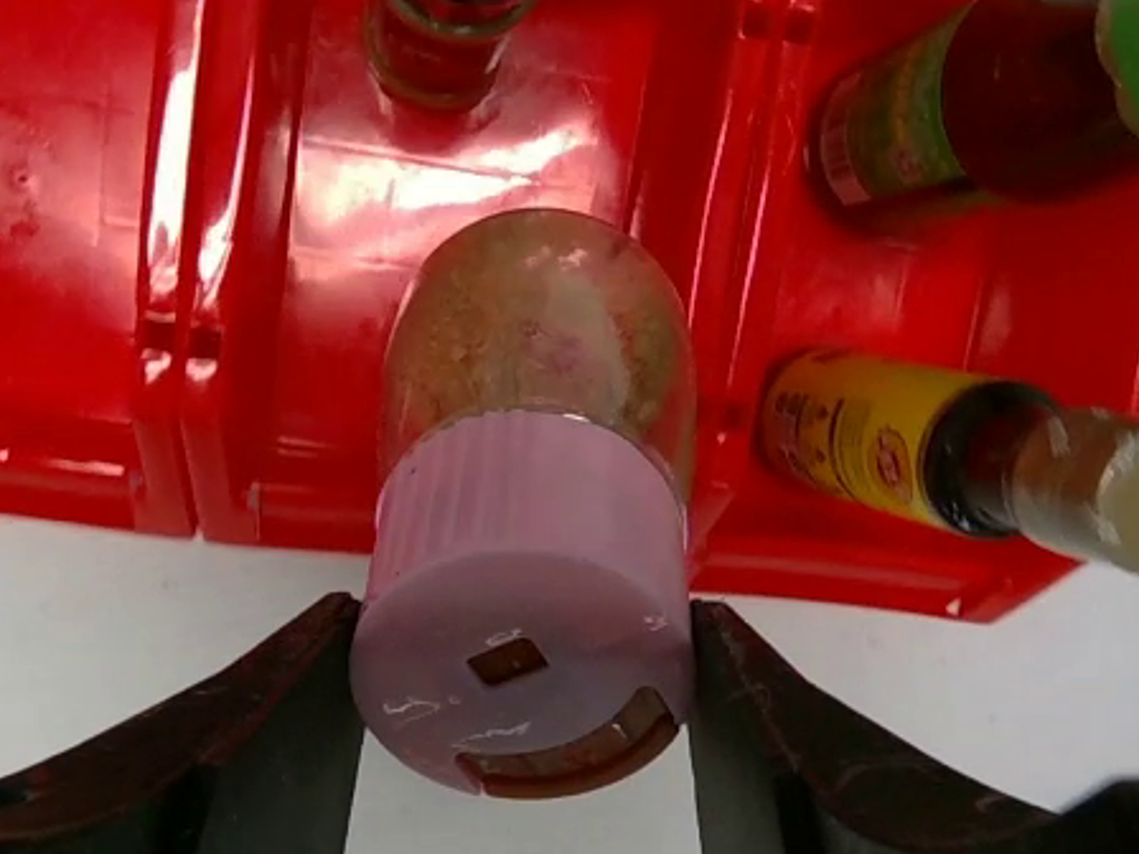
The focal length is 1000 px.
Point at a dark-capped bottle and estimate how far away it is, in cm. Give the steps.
Position in the image: (975, 456)
Edges: (978, 535), (1012, 381)
Size in pixels = √((1012 − 978)² + (535 − 381)²) = 158 px
True size ≈ 3.5 cm
Distance from the camera = focal length × true size / size in pixels = 1000 × 3.5 / 158 = 22.2 cm
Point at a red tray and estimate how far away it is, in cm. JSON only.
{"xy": [105, 207], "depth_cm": 27.5}
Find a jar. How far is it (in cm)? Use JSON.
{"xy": [522, 664], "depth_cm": 12.8}
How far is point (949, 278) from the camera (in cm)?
31.9
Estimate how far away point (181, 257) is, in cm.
21.2
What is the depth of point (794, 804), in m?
0.07
